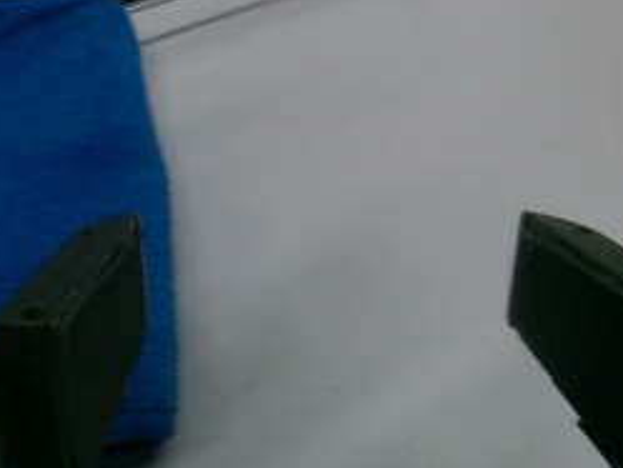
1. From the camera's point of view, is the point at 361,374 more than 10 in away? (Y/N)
N.
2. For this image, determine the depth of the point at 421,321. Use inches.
6.3 in.
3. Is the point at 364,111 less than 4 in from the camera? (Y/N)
N.
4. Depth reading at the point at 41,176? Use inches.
6.6 in.
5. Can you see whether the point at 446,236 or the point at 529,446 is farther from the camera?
The point at 446,236.
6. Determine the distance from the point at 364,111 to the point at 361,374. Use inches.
3.8 in.
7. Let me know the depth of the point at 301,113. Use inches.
7.7 in.
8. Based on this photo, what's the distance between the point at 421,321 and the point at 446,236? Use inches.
1.2 in.
